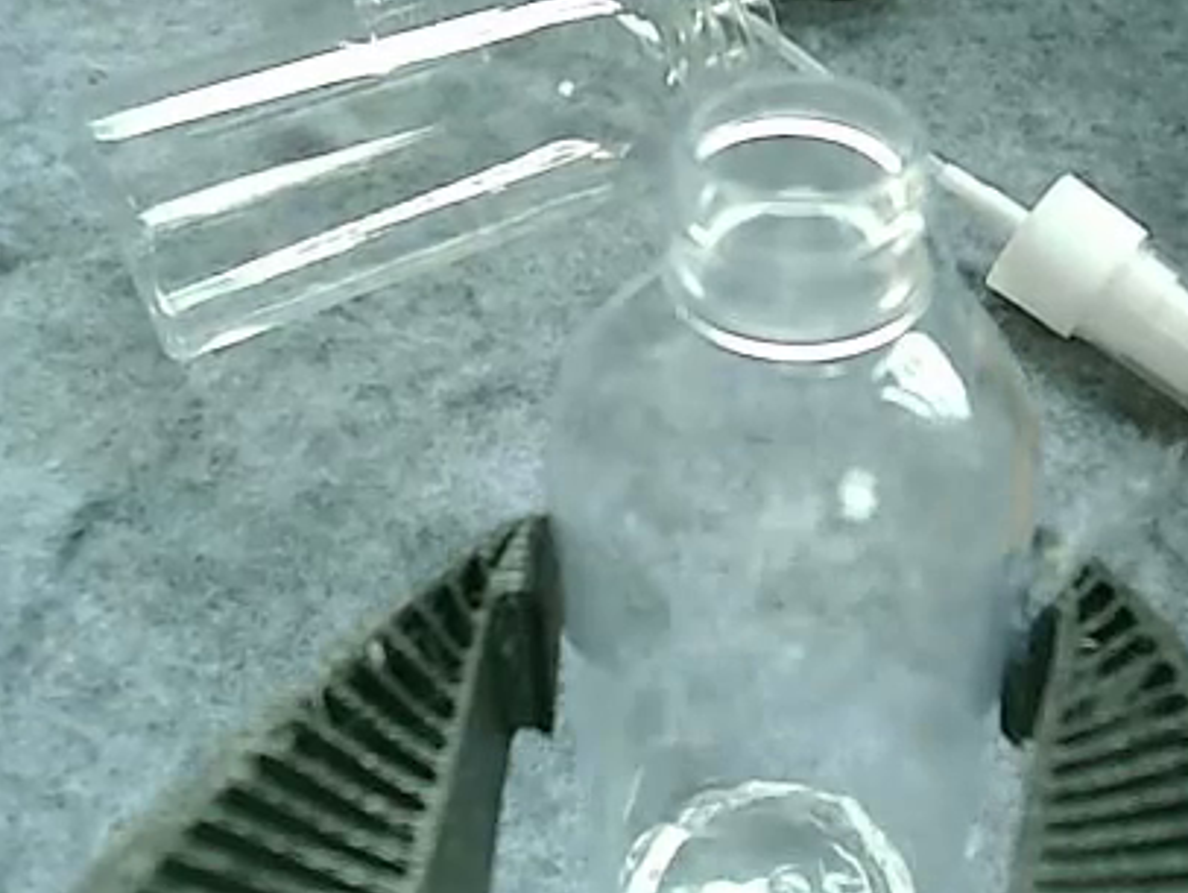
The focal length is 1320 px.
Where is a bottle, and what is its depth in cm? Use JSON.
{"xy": [791, 455], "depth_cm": 10.4}
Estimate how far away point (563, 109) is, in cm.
24.9
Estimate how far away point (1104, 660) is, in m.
0.103
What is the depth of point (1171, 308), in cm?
21.4
